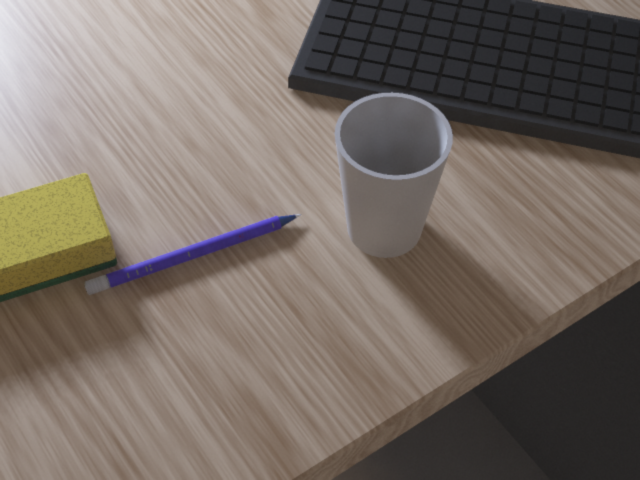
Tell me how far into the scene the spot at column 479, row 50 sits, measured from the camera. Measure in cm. 73.7 cm
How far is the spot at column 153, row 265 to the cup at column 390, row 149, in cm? 16.2 cm
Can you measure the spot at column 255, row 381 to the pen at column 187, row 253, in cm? 9.6 cm
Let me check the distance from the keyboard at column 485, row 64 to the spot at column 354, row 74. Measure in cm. 9.3 cm
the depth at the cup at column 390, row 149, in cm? 63.9 cm
